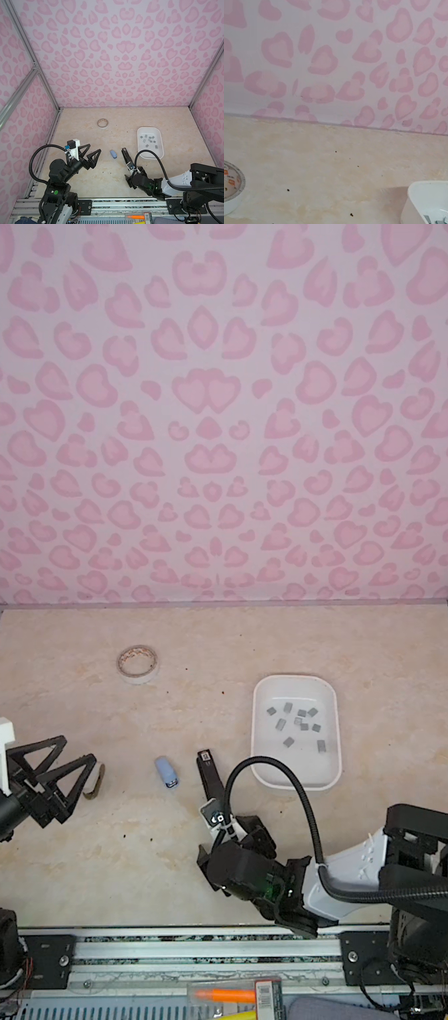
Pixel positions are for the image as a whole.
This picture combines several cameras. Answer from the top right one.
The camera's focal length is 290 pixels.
What is the distance between the camera and pixel (317, 11)?
629 mm

Tell me if pixel (373, 11) is beyond 400 mm from the camera. Return a boolean.
true

Camera distance of pixel (257, 148)?
570 mm

